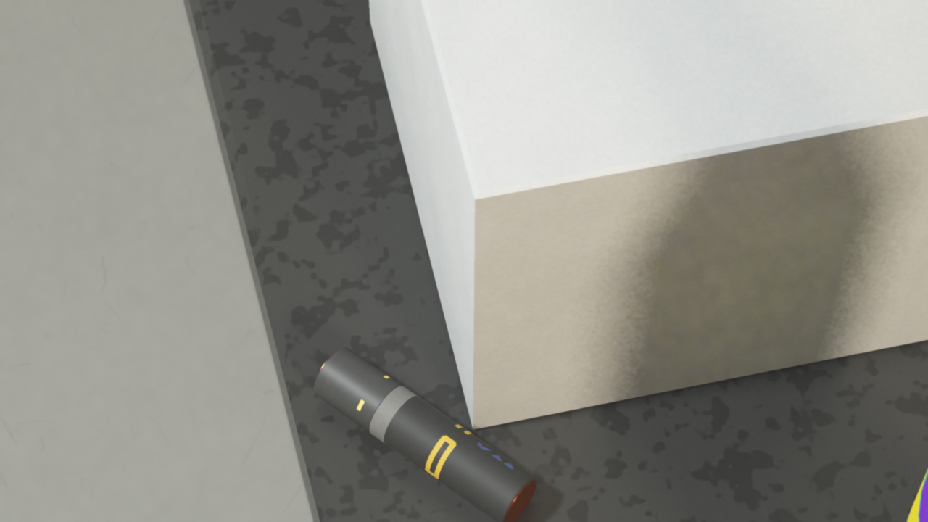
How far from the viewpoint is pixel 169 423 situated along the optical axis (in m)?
1.175

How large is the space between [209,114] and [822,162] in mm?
969

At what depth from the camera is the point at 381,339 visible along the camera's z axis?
404mm

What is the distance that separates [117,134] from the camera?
127.7cm

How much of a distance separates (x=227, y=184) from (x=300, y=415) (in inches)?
34.31

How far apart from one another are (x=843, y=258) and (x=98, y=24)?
1.006 metres

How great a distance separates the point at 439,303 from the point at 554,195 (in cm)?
8.1

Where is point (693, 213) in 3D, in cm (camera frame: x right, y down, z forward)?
(3.7, -0.8, 34.6)

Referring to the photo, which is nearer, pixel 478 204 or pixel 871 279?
pixel 478 204

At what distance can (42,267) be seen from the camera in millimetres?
1228

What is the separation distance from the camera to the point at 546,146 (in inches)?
13.11

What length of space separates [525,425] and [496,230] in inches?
2.67

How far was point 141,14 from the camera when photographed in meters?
1.326

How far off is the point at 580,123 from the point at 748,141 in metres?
0.026

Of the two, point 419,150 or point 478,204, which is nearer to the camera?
point 478,204

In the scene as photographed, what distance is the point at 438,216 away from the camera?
0.383m

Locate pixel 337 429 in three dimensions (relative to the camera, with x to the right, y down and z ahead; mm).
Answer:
(-23, 31, 394)

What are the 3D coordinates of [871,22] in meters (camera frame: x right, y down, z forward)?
(0.066, -0.039, 0.346)

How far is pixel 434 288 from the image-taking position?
1.347 ft

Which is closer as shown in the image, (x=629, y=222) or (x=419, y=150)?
(x=629, y=222)

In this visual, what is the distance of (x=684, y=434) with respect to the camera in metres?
0.394
